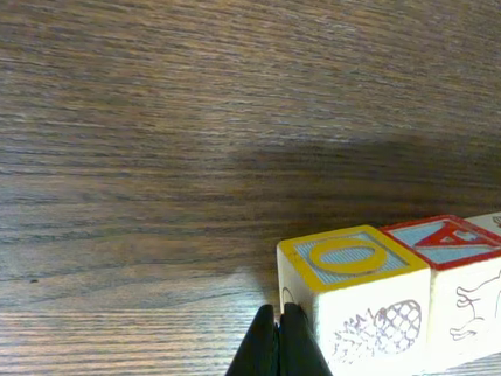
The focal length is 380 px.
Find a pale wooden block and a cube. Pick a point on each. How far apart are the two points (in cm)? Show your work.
Pale wooden block: at (474, 259), depth ≈ 9.5 cm
Cube: at (355, 278), depth ≈ 8.7 cm
Difference across the image ≈ 3.2 cm
Depth difference = 9.5 - 8.7 = 0.8 cm
Straight-line distance = √(difference across the image² + depth difference²) = √(3.2² + 0.8²) = 3.3 cm
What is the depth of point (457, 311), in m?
0.095
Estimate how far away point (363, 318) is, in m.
0.087
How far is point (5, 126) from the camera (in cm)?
8.3
